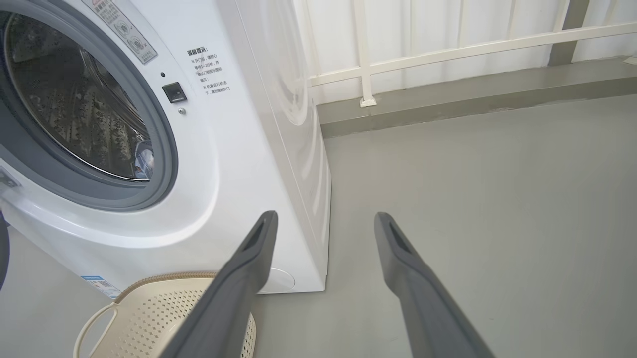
[request] depth from camera for the surface at (545, 85)
In cm, please.
[reply] Approximately 91.6 cm
[request] Taking depth into account, what's the distance between the surface at (545, 85) and the surface at (589, 260)? In cm, please.
[reply] Approximately 77.5 cm
[request] Checking: how far is the surface at (97, 206) from my camera right now? In cm, please.
[reply] Approximately 42.0 cm
